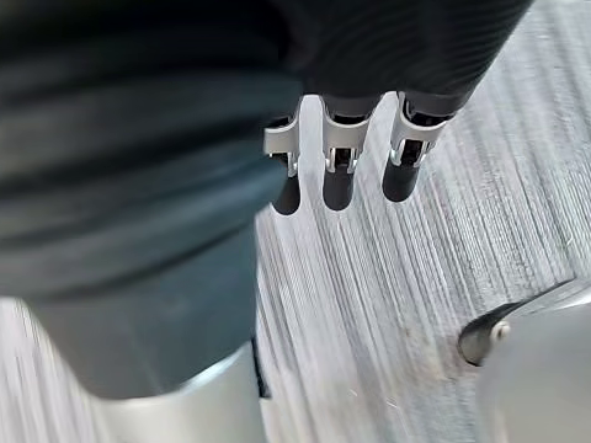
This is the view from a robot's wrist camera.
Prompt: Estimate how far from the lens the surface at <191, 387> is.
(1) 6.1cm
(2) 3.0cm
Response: 1

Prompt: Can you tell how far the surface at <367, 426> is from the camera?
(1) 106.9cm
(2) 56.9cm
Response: 2

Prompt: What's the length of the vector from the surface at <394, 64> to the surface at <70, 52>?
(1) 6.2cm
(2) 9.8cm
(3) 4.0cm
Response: 1

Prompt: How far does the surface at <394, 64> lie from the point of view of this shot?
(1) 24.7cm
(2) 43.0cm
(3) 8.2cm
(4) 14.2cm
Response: 3

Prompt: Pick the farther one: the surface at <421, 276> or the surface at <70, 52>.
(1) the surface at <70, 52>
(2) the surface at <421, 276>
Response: 2

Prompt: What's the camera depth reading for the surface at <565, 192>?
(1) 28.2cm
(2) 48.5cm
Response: 2

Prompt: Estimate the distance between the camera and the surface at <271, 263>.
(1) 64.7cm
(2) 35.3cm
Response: 1

